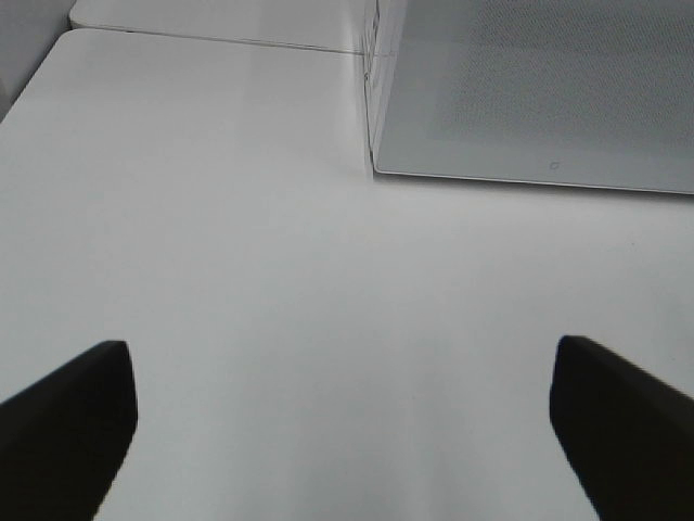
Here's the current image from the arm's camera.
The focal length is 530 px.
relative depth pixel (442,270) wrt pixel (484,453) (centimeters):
10
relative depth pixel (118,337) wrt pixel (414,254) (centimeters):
-7
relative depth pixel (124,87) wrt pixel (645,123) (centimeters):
13
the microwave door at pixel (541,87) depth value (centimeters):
42
